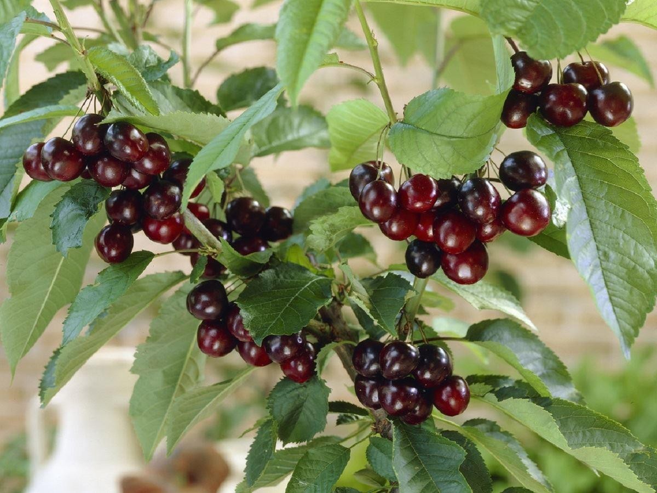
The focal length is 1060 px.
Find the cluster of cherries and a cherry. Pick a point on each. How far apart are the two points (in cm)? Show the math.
Cluster of cherries: at (453, 212), depth ≈ 51.8 cm
Cherry: at (526, 212), depth ≈ 50.5 cm
Offset across the image ≈ 3.3 cm
Depth offset = 51.8 − 50.5 = 1.3 cm
Total distance = √(offset across the image² + depth offset²) = √(3.3² + 1.3²) = 3.5 cm
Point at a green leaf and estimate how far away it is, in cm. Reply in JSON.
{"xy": [282, 300], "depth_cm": 54.8}
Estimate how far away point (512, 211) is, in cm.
50.8
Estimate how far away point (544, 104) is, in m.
0.505
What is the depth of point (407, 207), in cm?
51.7
